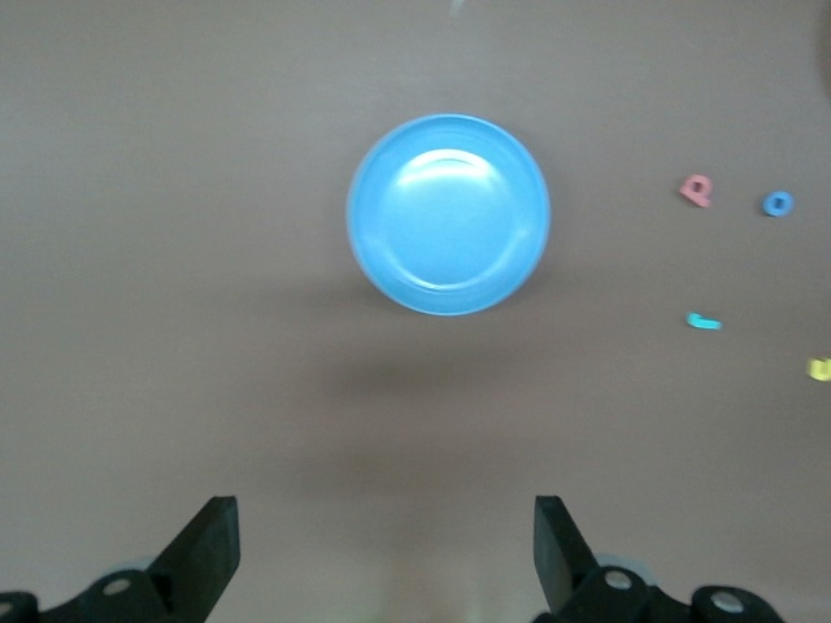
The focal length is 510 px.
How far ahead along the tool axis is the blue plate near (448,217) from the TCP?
365 mm
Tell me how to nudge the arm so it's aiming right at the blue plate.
39 mm to the right / 133 mm up
